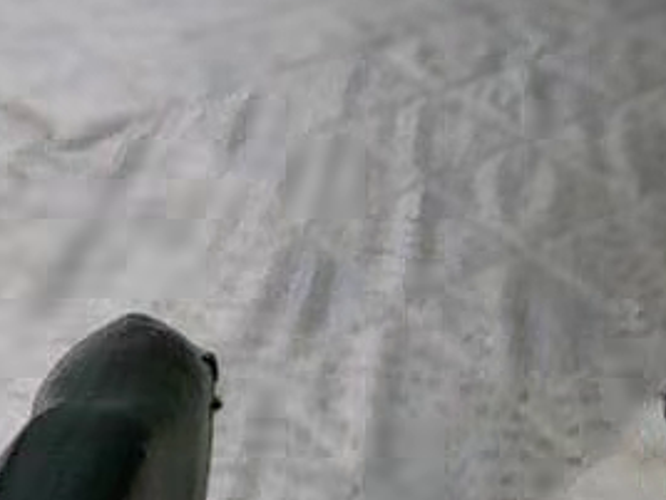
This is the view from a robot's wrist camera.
Of the spot at pixel (55, 483) and the spot at pixel (366, 426), the one farther from the camera is the spot at pixel (366, 426).
Between the spot at pixel (202, 98) and the spot at pixel (200, 456), the one that lies farther from the camera is the spot at pixel (202, 98).
The direct distance between the spot at pixel (55, 483) and the spot at pixel (366, 426) works out to 47.6 cm.
